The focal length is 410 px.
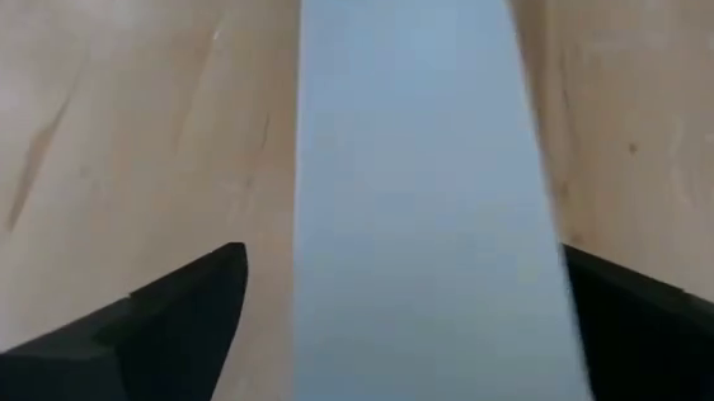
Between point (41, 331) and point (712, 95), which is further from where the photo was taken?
point (712, 95)

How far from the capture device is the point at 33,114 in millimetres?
143

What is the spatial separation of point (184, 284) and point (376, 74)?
0.231 feet

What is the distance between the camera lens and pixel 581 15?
0.522 feet

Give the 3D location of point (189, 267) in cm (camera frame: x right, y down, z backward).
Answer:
(-3.5, 1.4, -8.7)

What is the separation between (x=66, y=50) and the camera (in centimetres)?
15.3

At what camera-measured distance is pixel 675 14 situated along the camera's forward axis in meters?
0.159

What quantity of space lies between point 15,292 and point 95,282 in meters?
0.024

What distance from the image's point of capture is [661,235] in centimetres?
12.9

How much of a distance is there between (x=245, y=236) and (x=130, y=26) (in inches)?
3.90

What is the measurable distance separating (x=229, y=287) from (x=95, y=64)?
11.4 centimetres

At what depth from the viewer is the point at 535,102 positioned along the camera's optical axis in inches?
5.73

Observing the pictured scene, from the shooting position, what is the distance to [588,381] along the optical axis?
86mm

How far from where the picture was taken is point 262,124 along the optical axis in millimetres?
142

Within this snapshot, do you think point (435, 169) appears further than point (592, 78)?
No

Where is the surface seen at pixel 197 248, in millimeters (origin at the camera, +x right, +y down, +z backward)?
(-49, 15, -127)

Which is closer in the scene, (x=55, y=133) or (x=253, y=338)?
(x=253, y=338)

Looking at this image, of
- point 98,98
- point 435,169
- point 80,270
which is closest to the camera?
point 435,169

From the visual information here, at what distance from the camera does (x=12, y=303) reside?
0.121 m

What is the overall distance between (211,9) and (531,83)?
0.125 meters

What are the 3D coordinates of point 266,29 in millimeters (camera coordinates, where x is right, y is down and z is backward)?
(-34, -65, -156)

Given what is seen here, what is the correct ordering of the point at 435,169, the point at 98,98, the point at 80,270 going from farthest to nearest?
1. the point at 98,98
2. the point at 80,270
3. the point at 435,169

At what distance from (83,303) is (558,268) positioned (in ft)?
0.430
